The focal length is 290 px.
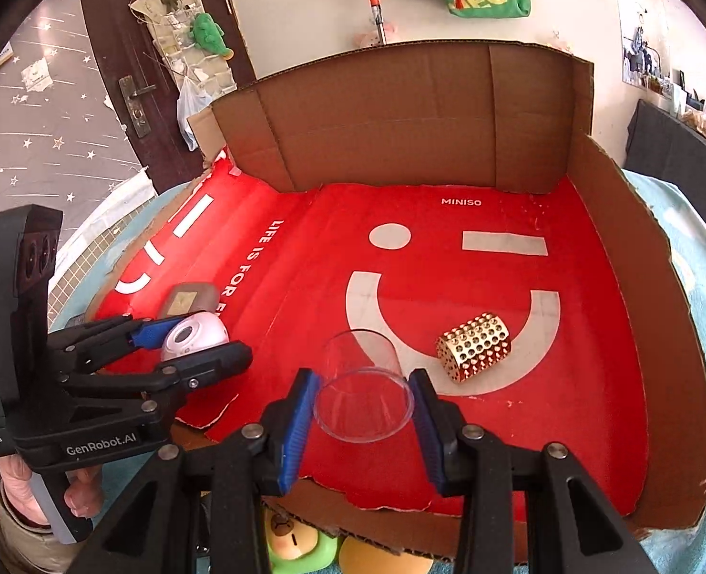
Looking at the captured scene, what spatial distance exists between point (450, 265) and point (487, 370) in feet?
0.27

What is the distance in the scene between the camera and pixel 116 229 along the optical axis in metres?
0.68

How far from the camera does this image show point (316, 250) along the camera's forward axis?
9.02 inches

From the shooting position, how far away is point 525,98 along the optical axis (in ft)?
0.54

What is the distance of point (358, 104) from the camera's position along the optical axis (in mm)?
221

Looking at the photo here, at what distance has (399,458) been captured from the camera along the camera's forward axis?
0.380 feet

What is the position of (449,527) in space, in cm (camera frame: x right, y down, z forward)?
(3.5, 8.7, 7.4)

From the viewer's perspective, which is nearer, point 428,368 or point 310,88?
point 428,368

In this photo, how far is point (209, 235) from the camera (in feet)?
0.88

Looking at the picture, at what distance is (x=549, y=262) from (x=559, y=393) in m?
0.10

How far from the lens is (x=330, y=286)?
19.9cm

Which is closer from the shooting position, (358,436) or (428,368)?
(358,436)

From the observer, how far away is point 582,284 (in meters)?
0.14

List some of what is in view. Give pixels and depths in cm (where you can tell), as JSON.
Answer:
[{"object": "clear plastic cup", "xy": [363, 391]}, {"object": "gold perforated metal cylinder", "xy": [475, 351], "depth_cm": 12.0}]

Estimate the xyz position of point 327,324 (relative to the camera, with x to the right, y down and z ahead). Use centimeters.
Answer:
(-1.6, 2.3, 17.8)

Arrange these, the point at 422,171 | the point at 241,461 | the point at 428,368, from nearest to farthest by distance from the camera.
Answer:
the point at 241,461 < the point at 428,368 < the point at 422,171

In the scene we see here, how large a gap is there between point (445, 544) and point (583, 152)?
0.25 meters

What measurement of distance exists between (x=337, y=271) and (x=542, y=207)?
0.605ft
